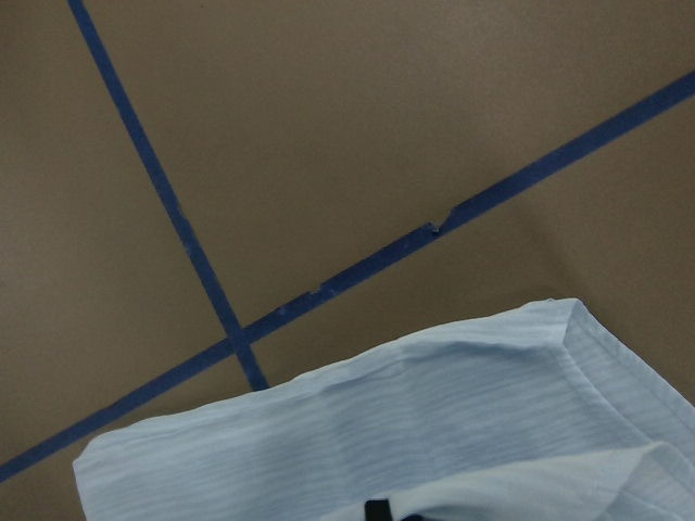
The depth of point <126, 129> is 306 millimetres.
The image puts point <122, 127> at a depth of 307 millimetres.
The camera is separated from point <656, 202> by 228 millimetres.
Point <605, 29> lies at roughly 238 millimetres from the camera.
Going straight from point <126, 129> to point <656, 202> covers 292 millimetres.
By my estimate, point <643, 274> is 229 millimetres from the camera.
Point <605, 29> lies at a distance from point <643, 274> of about 117 millimetres.
